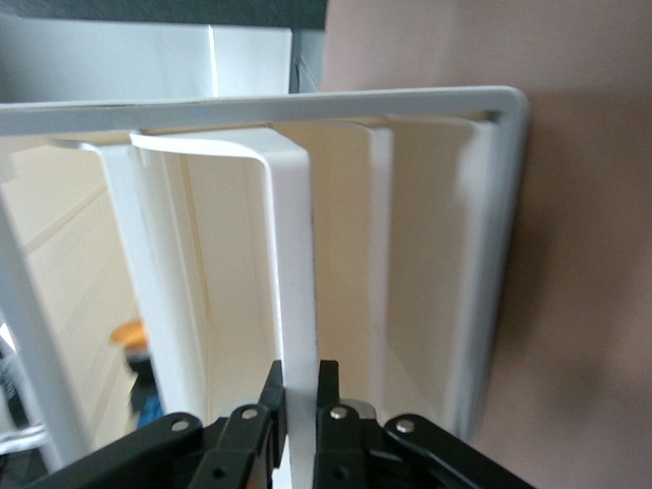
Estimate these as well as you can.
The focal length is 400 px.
Could you estimate how far the surface at (77, 450) is from the camera? Tell me briefly.
Answer: Estimated at 23.5cm.
Not the pixel distance, the real one: how far is the surface at (366, 162) from the surface at (464, 465)? Tell me briefly.
Answer: Best guess: 17.2cm.
Depth comparison between the surface at (544, 154) and the surface at (398, 22): which is farther? Answer in a sentence.
Answer: That's the surface at (398, 22).
I want to know how far the surface at (52, 282) is from the camera. Tell me briefly.
Answer: 23.7cm from the camera.
Guess how far the surface at (366, 162) is from the lens. Answer in a sentence.
Answer: The surface at (366, 162) sits about 23.2cm away.
Distance from the surface at (52, 282) to the surface at (77, 450)? Tell me briefly.
Answer: About 10.2cm apart.
